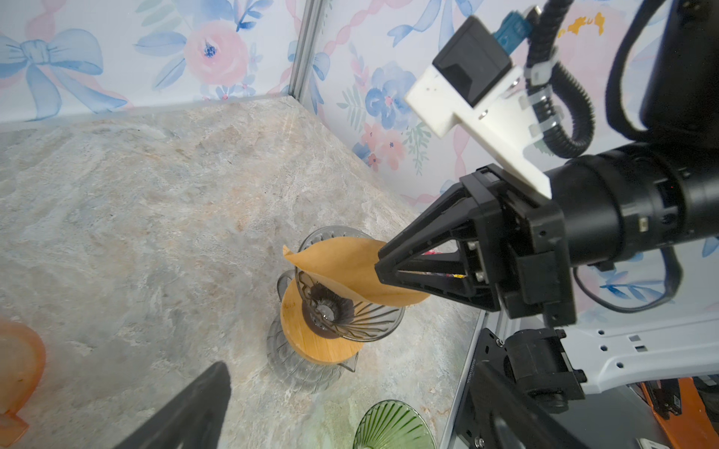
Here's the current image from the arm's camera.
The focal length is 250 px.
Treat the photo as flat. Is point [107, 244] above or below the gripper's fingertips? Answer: above
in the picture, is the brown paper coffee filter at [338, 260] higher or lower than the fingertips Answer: higher
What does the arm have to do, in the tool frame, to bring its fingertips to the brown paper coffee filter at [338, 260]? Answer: left 11 mm; down 27 mm; forward 114 mm
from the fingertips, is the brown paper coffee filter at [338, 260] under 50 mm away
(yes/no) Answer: no
